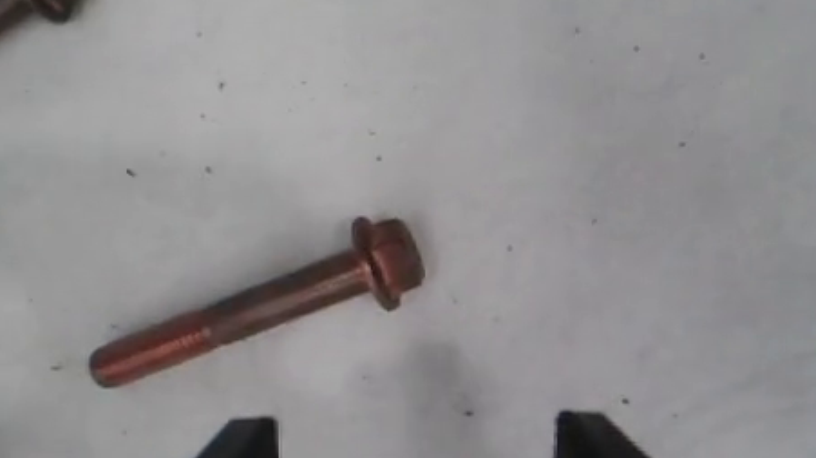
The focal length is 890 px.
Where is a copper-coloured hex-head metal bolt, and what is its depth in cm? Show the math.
Position in the image: (384, 263)
Endpoints: (162, 370), (414, 244)
Span in pixels = sqrt((414 - 162)^2 + (370 - 244)^2) = 282 px
True span: about 6.1 cm
Depth = focal length * true span / span in pixels = 890 * 6.1 / 282 = 19.3 cm
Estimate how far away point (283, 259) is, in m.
0.190
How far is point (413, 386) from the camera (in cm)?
18.4
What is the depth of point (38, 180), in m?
0.200
